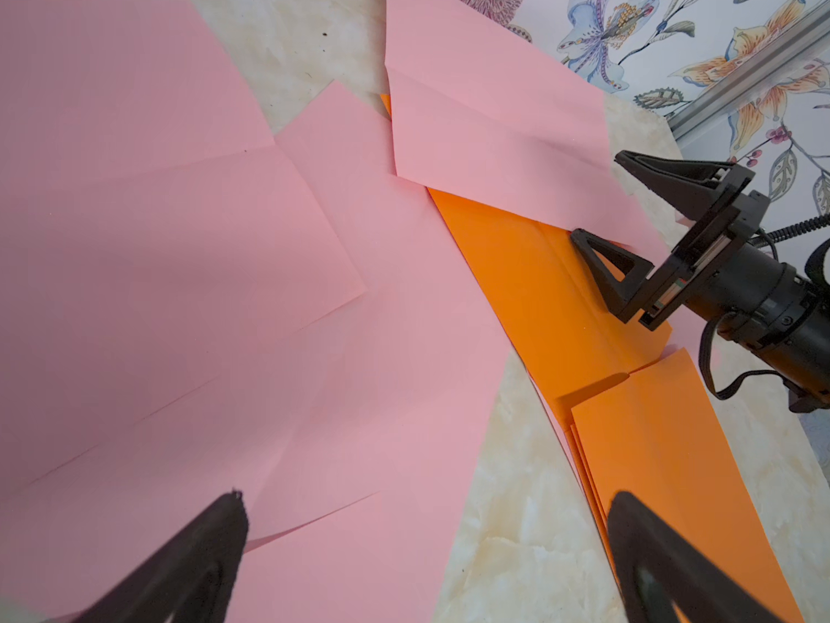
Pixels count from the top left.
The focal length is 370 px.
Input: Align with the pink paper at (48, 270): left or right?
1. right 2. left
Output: 2. left
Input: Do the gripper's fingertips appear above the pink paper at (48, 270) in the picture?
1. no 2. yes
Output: 1. no
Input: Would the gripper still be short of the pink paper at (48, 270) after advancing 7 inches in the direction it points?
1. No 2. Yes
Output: 1. No
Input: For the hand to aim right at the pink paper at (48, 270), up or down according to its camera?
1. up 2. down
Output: 1. up
